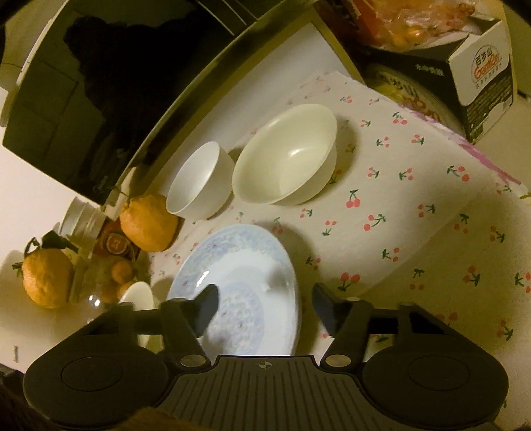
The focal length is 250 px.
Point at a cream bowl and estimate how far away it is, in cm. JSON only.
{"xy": [286, 163], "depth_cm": 25.3}
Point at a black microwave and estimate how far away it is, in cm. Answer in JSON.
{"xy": [113, 69], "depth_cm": 21.8}
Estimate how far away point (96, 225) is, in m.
0.362
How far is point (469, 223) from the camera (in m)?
0.116
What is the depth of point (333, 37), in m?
0.302
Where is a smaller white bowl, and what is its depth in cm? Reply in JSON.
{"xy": [211, 178], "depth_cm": 27.0}
